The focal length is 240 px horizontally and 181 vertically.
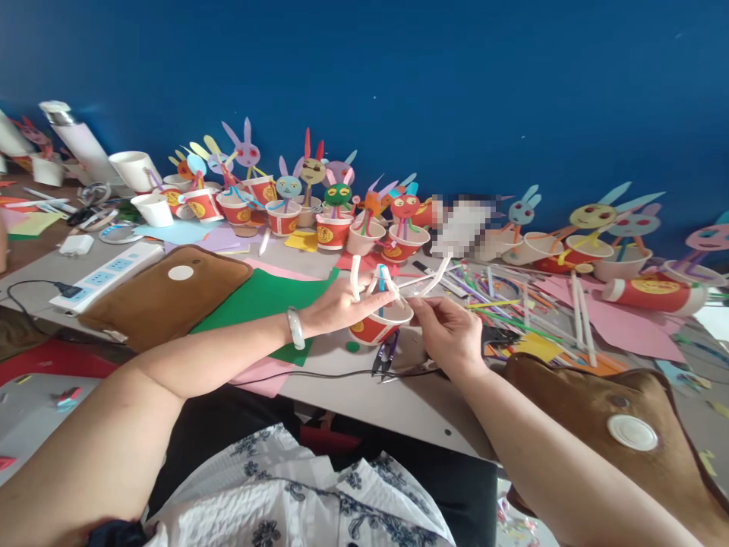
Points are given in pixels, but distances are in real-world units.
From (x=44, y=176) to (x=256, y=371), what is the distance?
838 millimetres

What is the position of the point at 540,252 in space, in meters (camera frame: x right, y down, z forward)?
(0.321, -0.054, 0.570)

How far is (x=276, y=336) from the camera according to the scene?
26.4 centimetres

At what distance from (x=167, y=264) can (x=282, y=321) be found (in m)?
0.26

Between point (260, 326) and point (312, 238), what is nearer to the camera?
point (260, 326)

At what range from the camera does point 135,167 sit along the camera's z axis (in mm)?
390

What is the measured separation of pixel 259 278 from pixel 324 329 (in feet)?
0.68

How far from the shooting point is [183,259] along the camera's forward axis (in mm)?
361

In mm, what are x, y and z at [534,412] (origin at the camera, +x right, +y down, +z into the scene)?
(157, 179, 288)

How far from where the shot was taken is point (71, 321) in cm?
26.4

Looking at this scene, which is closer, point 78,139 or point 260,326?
point 260,326

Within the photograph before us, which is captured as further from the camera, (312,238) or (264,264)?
(312,238)

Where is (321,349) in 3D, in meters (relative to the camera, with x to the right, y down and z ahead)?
(-0.064, 0.149, 0.351)

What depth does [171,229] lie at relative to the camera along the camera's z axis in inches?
17.71

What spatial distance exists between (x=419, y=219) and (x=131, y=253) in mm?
554

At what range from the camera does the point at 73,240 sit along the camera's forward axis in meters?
0.34

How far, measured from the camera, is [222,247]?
0.45 metres

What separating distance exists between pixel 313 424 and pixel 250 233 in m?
0.78

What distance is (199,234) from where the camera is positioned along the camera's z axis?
1.516 ft

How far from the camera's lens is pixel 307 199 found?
0.52 metres

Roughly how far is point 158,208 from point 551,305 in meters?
0.81
